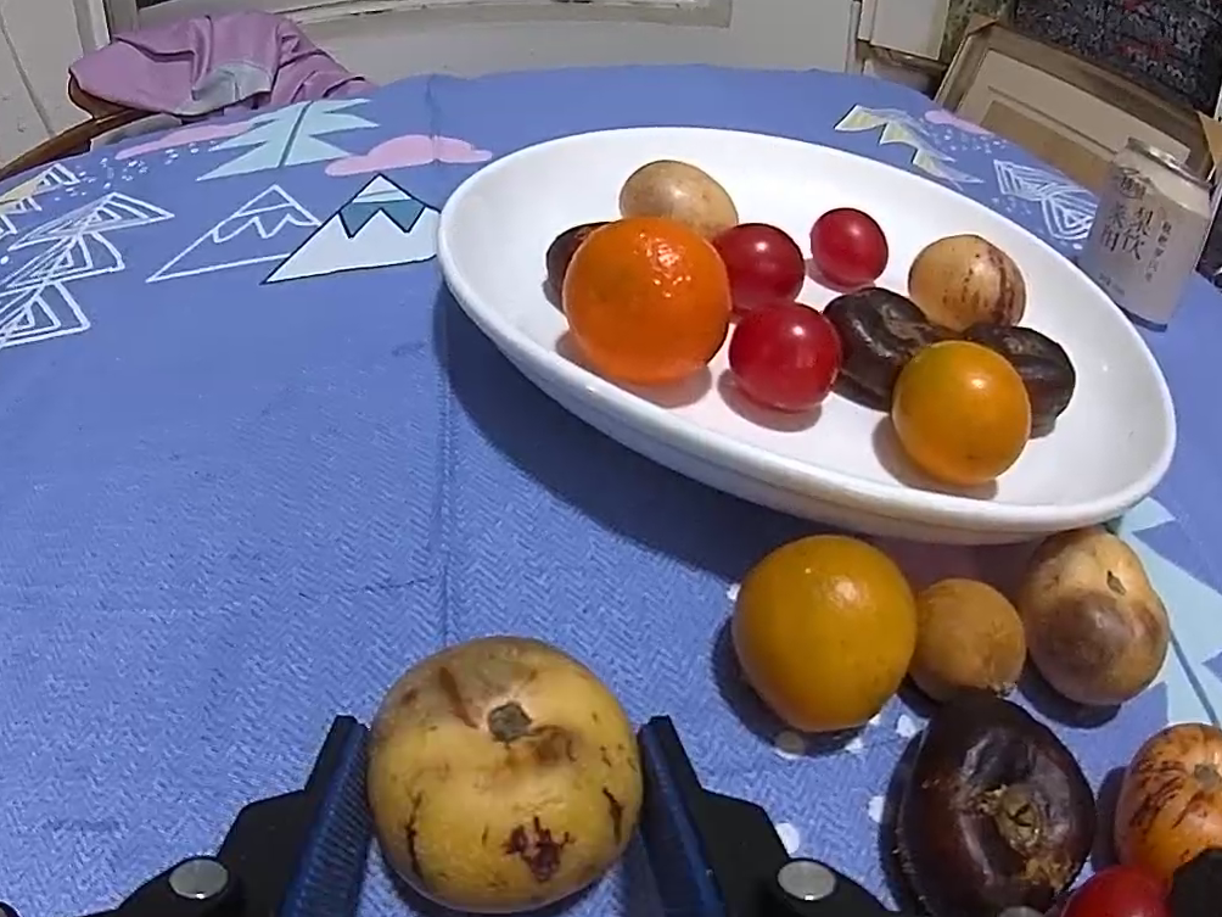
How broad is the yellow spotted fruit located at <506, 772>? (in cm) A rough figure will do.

Roughly 4 cm.

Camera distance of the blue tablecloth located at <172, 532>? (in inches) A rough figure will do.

Roughly 7 in.

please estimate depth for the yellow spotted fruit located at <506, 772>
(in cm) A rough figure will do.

Roughly 10 cm.

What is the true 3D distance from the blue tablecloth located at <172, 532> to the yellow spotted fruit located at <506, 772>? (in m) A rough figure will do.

Roughly 0.13 m.

